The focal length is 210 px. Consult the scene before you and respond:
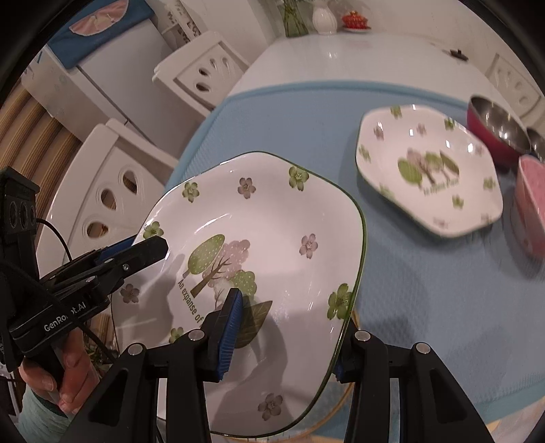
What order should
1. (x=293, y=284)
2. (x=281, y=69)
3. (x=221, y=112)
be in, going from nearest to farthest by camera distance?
(x=293, y=284), (x=221, y=112), (x=281, y=69)

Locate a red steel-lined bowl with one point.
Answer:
(497, 136)

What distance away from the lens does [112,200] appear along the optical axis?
0.320m

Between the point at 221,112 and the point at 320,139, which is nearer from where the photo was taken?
the point at 320,139

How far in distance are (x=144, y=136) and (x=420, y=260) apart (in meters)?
1.040

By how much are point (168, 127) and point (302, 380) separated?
3.653ft

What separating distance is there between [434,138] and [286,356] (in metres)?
0.295

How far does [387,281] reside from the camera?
6.43 inches

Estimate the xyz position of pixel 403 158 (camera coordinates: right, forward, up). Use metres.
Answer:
(0.151, 0.198, 0.097)

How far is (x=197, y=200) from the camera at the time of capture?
15.5 cm

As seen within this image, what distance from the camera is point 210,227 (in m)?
0.155

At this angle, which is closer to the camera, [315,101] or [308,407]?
[308,407]

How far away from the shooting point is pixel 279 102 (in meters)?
0.301

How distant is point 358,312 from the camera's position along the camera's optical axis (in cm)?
16.3

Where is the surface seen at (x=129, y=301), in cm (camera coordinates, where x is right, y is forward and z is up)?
(-11.9, 13.9, -4.9)

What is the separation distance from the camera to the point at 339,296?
3.33 inches

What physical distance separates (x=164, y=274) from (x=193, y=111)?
44.6 cm

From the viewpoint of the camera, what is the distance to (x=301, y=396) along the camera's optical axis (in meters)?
0.074

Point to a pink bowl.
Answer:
[531,201]
